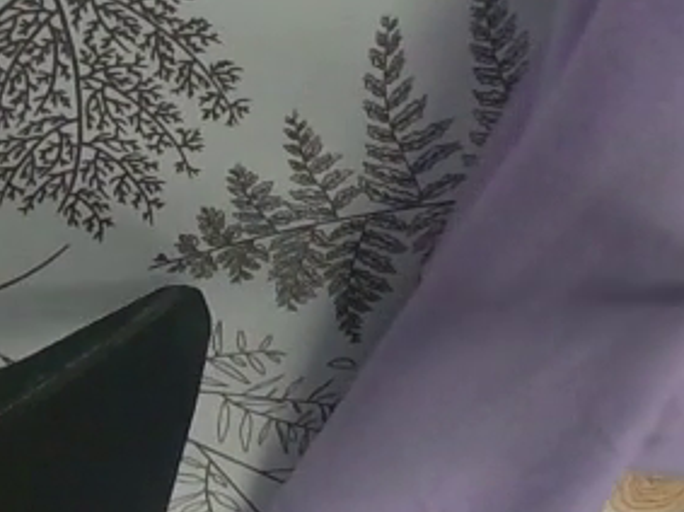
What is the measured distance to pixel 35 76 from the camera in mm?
135

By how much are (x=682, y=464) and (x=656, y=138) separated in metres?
0.10

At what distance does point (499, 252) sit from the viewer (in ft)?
0.49

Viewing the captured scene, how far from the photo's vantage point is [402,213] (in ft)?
0.53

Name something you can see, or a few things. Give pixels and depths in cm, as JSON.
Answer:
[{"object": "shirt", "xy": [520, 435], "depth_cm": 16.8}]

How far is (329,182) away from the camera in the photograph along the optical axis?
0.511 feet

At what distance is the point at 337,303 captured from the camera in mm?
171

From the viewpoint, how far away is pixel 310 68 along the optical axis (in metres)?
0.14

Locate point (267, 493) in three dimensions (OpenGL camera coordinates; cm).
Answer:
(-1.4, -4.7, -19.3)

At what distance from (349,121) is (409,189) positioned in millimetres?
17

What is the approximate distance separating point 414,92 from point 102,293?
0.06 metres

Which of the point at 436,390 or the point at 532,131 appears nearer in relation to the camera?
the point at 532,131

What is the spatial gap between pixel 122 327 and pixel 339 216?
45mm

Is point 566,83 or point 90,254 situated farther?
point 90,254

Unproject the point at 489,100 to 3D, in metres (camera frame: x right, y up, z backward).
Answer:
(0.024, 0.026, -0.154)

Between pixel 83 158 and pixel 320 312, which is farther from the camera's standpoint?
pixel 320 312

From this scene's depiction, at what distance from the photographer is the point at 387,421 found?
0.555 feet

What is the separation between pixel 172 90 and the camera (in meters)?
0.14
